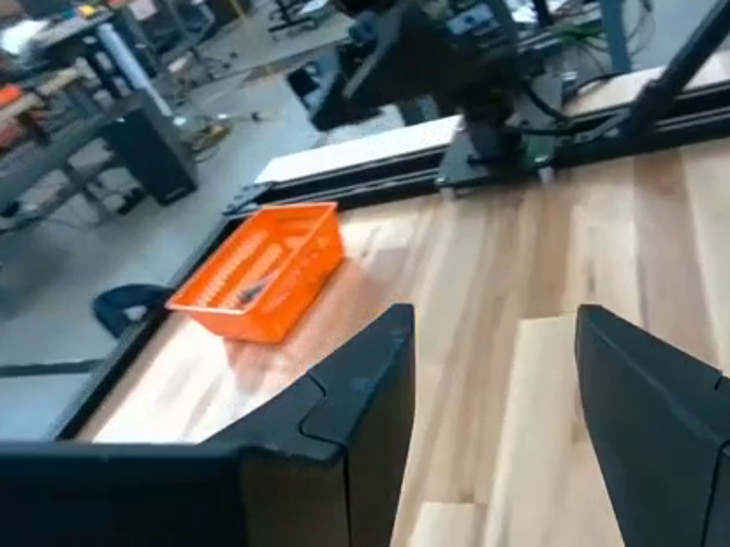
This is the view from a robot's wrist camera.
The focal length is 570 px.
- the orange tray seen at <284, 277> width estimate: 16.6 centimeters
